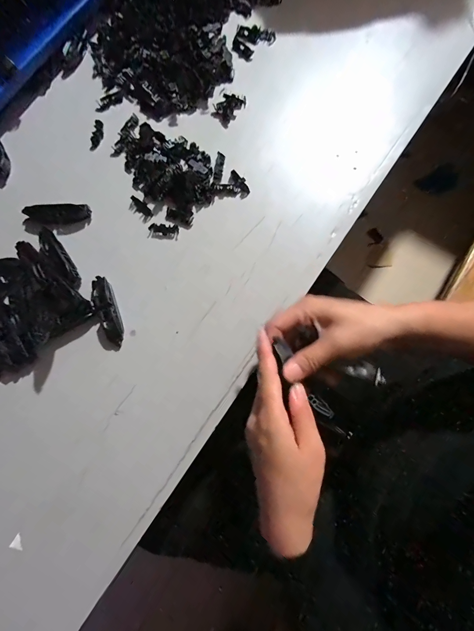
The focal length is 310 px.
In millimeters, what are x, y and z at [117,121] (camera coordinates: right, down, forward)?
(-155, -253, 403)

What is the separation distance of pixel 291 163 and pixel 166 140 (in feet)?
0.525

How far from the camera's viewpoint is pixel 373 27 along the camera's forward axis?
0.425 metres

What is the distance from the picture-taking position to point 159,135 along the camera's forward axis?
1.300ft

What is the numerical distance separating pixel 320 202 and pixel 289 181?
0.047 metres

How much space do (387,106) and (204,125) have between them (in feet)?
0.792

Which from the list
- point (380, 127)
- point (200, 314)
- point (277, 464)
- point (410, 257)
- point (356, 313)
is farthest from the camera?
point (410, 257)

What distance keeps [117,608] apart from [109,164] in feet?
1.479

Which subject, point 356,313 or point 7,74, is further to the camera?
point 7,74

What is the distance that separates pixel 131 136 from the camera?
39.6 centimetres

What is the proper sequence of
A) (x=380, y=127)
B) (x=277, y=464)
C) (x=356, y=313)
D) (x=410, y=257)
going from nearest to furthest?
1. (x=277, y=464)
2. (x=356, y=313)
3. (x=380, y=127)
4. (x=410, y=257)

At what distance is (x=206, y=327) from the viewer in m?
0.359

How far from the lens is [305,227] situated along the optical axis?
1.214 ft

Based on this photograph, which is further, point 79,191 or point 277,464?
point 79,191

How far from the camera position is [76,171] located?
39.2cm

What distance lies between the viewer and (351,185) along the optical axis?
379 mm

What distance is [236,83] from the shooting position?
0.408 m

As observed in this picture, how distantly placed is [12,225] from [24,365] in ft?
0.562

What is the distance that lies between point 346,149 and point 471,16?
0.878 feet

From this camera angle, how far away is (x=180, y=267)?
36.6 centimetres

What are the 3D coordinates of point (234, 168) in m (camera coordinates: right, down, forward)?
(-0.004, -0.183, 0.384)

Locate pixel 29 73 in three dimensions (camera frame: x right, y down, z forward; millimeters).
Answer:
(-272, -319, 407)
